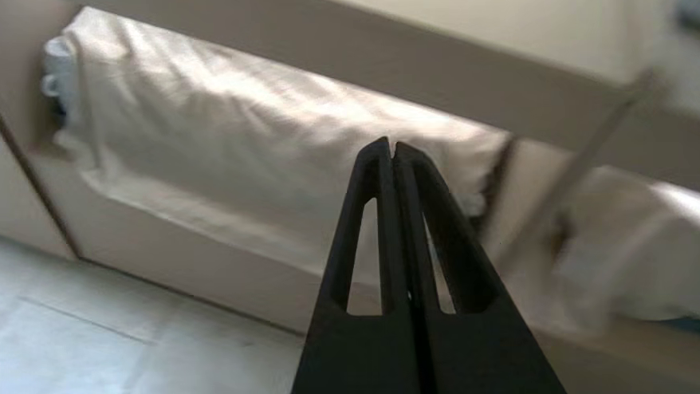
Q: What's the z-distance of point (214,297) from the camera? (in m) Roughly is fine. Leave out the unit.
A: 1.18
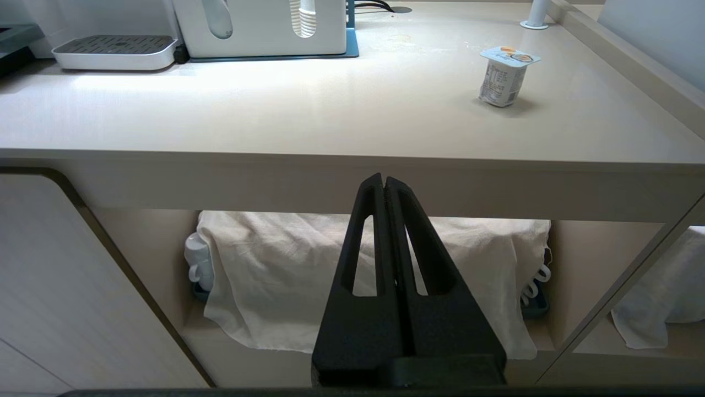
Q: What's the z-distance of point (55,74) from the camera? (in m) Roughly is fine. Leave out the unit.
A: 0.59
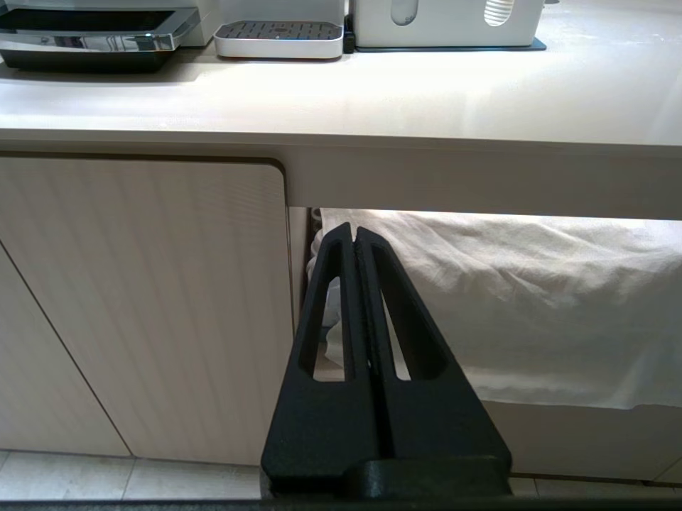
Q: What's the z-distance of point (624,289) from the camera? (in m) Roughly is fine. Leave out the unit.
A: 0.82
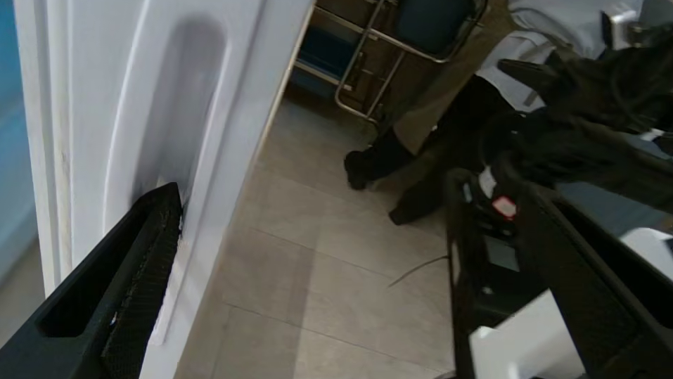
Q: What's the z-distance of point (21,223) from the camera? (in m) Roughly is fine. Leave out the unit.
A: 0.32
